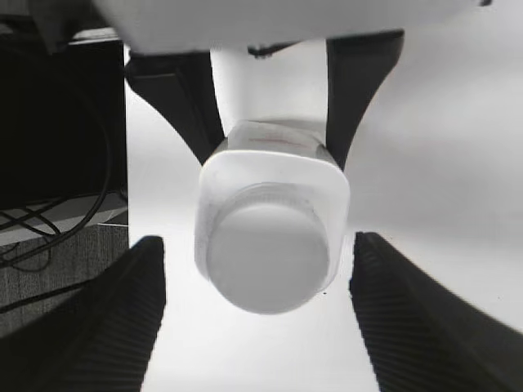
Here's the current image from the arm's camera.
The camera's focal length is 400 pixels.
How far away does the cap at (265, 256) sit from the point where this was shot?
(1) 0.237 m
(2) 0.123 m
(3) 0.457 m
(2)

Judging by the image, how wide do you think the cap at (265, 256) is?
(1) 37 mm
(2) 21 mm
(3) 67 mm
(1)

